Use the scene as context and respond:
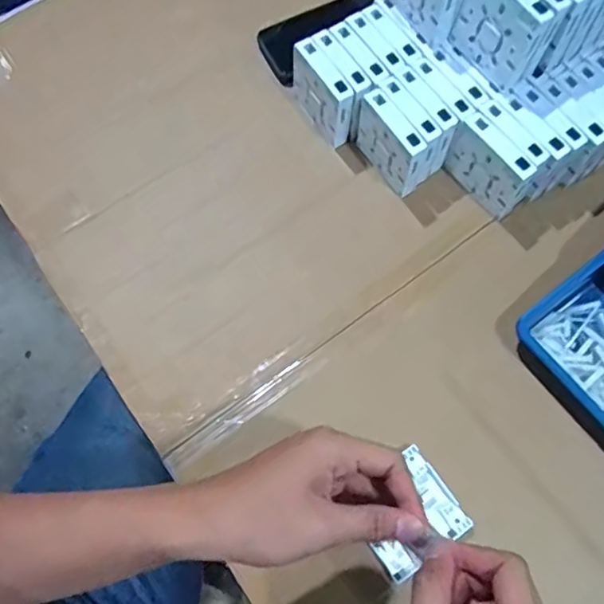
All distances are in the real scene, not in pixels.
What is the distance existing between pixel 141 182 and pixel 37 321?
82.5 cm

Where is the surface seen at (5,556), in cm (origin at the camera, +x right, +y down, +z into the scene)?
(-17.1, 14.7, 34.2)

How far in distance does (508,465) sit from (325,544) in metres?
0.31

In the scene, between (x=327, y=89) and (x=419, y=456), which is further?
(x=327, y=89)

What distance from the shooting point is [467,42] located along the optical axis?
59.8 cm

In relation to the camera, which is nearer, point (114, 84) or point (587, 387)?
point (587, 387)

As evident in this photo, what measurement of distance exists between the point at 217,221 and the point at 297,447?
375 mm

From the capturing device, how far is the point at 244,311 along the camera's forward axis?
63.0cm

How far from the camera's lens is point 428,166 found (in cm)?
62.9

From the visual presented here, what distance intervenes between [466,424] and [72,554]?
0.40m

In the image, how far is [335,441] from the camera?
360 mm

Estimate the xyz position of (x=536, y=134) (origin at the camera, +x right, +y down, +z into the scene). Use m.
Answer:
(0.230, -0.164, 0.579)

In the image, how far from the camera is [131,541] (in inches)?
13.56

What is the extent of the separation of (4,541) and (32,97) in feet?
1.98

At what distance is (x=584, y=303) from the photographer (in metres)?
0.58

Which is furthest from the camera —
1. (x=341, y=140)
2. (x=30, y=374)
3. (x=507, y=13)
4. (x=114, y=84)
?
(x=30, y=374)

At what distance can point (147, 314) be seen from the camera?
63.2cm

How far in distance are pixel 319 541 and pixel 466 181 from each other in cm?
43.7

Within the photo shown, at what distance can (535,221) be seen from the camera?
2.094 ft

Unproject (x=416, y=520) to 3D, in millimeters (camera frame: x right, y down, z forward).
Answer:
(70, 134, 363)

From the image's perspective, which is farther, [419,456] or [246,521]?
[419,456]

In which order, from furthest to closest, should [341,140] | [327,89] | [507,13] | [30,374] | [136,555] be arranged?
[30,374]
[341,140]
[327,89]
[507,13]
[136,555]

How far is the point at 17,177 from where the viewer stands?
72.7cm
